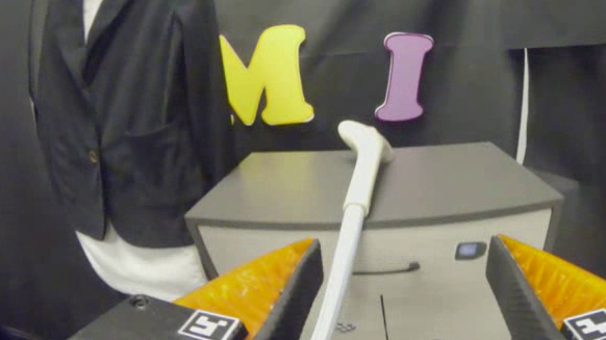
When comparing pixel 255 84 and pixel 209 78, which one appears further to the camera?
pixel 255 84

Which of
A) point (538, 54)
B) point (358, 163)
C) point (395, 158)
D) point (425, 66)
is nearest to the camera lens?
point (358, 163)

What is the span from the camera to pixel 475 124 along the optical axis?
2.939ft

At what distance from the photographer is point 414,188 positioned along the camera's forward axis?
481mm

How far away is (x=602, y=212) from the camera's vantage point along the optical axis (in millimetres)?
580

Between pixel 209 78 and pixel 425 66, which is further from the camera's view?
pixel 425 66

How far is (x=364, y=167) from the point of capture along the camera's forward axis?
1.513 ft

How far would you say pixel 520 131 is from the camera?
2.817 feet

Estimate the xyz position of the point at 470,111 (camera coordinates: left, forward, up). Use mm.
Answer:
(-480, 889, 189)

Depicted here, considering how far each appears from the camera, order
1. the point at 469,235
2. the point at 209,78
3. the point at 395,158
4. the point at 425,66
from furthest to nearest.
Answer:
the point at 425,66
the point at 395,158
the point at 209,78
the point at 469,235

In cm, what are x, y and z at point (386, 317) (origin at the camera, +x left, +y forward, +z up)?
(-11.5, 50.1, -28.2)

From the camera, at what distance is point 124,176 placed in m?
0.544

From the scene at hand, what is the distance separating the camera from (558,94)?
2.198ft

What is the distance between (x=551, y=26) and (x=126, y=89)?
890 mm

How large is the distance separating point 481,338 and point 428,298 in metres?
0.188

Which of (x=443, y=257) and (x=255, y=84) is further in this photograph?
(x=255, y=84)

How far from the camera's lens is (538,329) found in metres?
0.072

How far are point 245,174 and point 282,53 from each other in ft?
1.477

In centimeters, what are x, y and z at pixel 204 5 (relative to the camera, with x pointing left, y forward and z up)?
(18.4, 49.1, 29.3)

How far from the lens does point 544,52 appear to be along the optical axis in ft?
2.245

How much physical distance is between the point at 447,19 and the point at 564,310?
3.226 feet

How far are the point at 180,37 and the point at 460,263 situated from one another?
0.568 meters

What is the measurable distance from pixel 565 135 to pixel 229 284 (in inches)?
35.39
